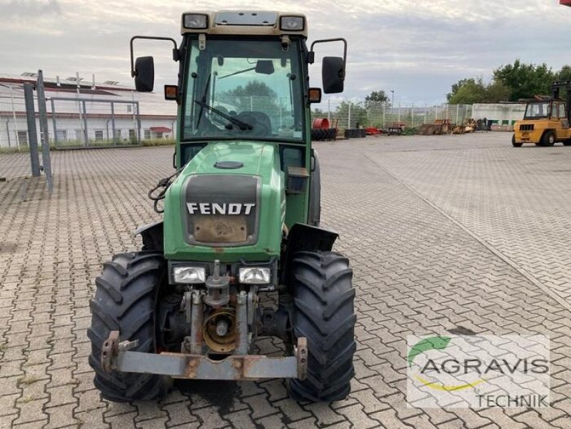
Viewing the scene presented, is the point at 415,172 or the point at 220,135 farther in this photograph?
the point at 415,172

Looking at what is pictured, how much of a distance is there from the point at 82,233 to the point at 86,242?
566 millimetres

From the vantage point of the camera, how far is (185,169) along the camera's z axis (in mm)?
3502

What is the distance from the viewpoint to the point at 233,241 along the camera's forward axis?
10.1ft

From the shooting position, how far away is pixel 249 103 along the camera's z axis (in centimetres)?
435

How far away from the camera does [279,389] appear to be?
355cm

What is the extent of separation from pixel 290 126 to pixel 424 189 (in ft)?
29.1

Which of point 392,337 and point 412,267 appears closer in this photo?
point 392,337

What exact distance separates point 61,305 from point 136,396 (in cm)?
217

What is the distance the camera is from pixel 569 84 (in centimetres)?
2381

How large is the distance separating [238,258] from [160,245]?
3.39 feet

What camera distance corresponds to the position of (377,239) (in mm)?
7648

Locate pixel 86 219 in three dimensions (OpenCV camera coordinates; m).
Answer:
(-3.33, 0.08, 8.66)

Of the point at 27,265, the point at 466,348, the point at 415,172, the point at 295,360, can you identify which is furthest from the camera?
the point at 415,172

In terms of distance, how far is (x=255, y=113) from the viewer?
14.2 feet

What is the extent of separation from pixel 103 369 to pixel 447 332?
116 inches

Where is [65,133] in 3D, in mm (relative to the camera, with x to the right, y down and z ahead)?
(-9430, -3470, 22234)

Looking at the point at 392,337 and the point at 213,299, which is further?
the point at 392,337

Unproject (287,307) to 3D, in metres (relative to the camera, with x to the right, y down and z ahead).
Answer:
(0.01, 0.61, 3.39)

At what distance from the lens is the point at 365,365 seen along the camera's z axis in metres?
3.93

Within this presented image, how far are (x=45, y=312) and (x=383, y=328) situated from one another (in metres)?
3.09

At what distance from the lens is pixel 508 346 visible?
423 centimetres

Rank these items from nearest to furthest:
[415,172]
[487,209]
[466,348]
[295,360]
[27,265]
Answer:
1. [295,360]
2. [466,348]
3. [27,265]
4. [487,209]
5. [415,172]
